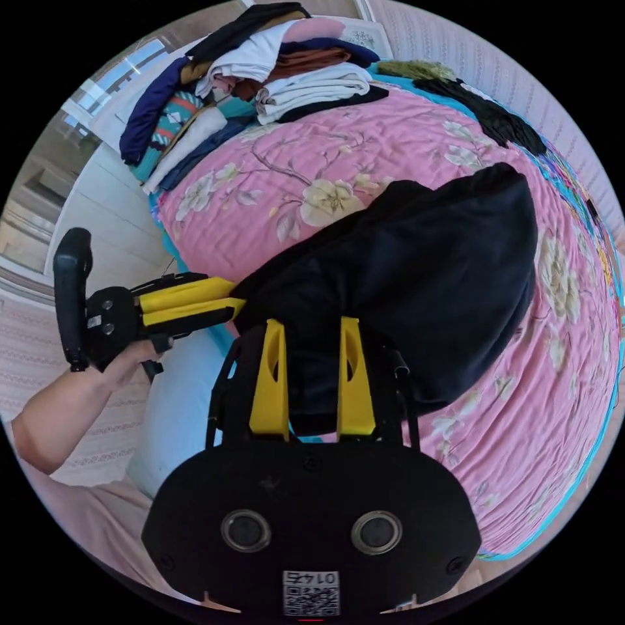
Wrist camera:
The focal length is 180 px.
Depth to the surface at (303, 223), please.
[A] 17.9 centimeters [B] 10.4 centimeters [C] 53.1 centimeters [D] 30.9 centimeters
[D]
I'd like the distance from the camera to the surface at (174, 205).
[A] 42.9 centimeters [B] 30.5 centimeters
[A]
Of the surface at (309, 214) and the surface at (215, 193), which has the smaller depth?
[A] the surface at (309, 214) [B] the surface at (215, 193)
[A]
Which one is closer to the lens, the surface at (264, 184) or the surface at (169, 200), in this image?
[A] the surface at (264, 184) [B] the surface at (169, 200)
[A]
If I'm looking through this camera, how far away is the surface at (368, 176)?
[A] 17.1 centimeters [B] 48.3 centimeters [C] 10.2 centimeters [D] 28.8 centimeters
[D]
